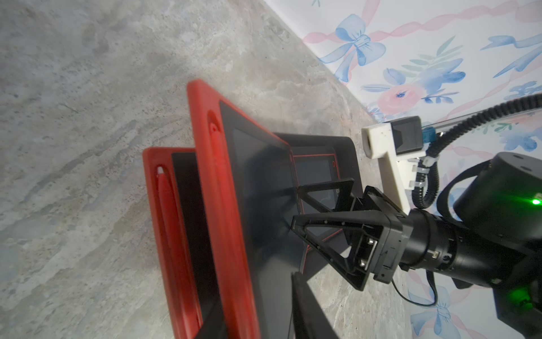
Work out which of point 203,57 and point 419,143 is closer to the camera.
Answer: point 419,143
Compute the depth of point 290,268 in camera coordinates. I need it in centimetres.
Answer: 16.9
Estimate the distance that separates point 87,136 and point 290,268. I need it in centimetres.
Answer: 20.0
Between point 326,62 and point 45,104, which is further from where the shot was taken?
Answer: point 326,62
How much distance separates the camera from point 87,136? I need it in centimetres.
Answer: 15.4
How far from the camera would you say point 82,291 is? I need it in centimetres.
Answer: 14.0
